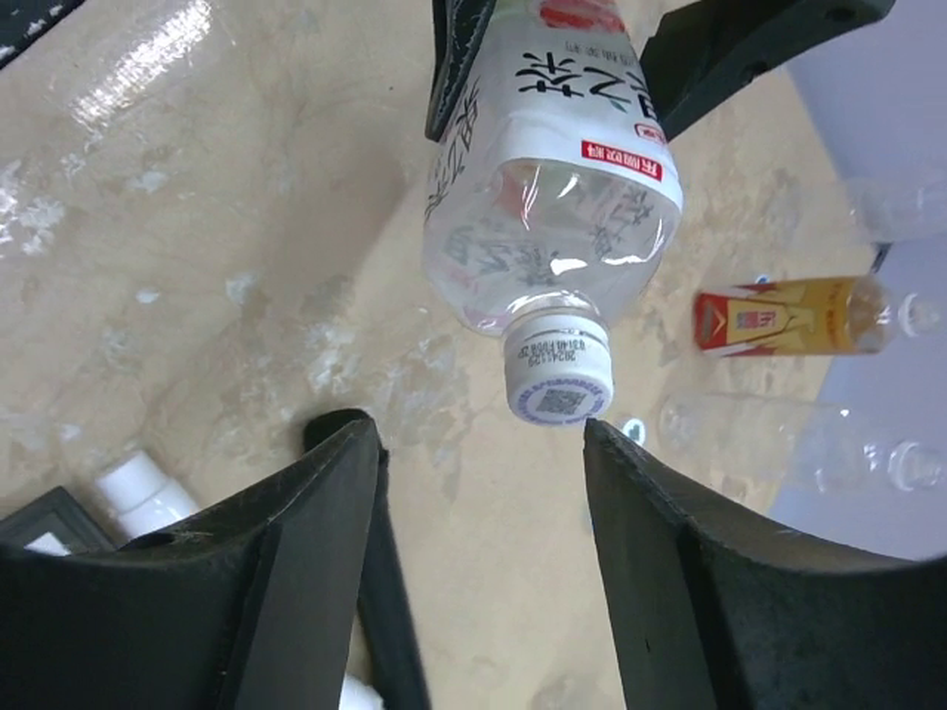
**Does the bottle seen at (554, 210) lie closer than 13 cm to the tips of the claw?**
yes

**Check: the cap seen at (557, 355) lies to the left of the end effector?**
no

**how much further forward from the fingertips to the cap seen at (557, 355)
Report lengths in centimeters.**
2.0 cm

